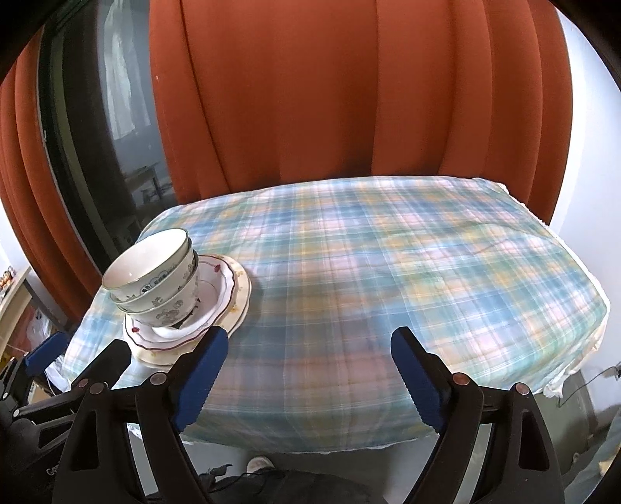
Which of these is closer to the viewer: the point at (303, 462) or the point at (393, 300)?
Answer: The point at (393, 300).
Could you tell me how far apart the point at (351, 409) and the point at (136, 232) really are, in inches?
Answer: Approx. 71.6 inches.
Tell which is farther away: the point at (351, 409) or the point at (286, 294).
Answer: The point at (286, 294).
